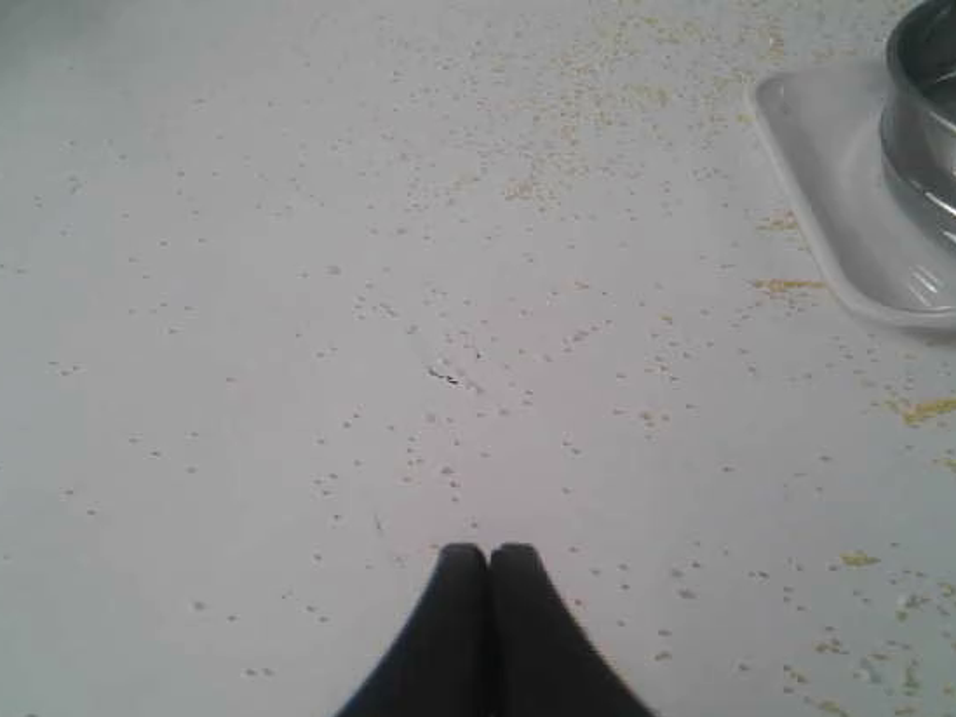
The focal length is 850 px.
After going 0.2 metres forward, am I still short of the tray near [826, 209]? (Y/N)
Y
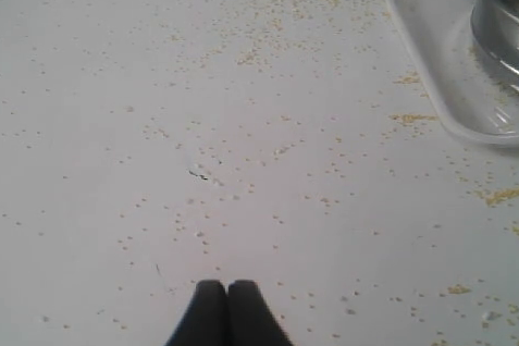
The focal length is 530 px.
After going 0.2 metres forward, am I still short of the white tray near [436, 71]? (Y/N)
Y
